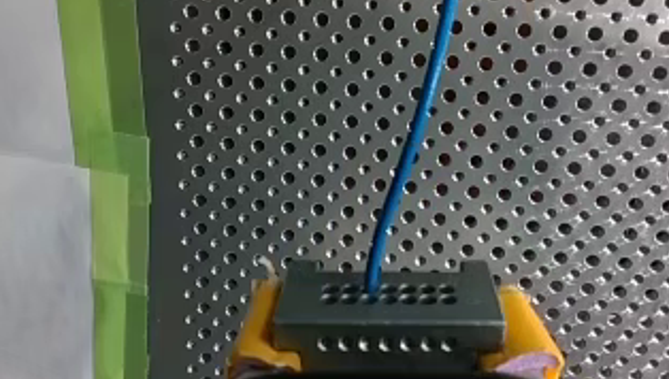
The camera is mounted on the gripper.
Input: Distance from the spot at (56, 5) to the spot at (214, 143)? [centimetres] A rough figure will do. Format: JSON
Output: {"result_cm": 13}
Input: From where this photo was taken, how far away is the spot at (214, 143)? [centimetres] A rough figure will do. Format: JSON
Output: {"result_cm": 42}
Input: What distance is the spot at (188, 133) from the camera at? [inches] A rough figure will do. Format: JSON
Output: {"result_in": 17}
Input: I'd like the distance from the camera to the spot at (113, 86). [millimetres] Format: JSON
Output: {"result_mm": 424}
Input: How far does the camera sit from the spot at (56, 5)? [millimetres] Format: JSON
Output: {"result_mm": 415}
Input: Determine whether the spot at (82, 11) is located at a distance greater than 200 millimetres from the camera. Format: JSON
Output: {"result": true}
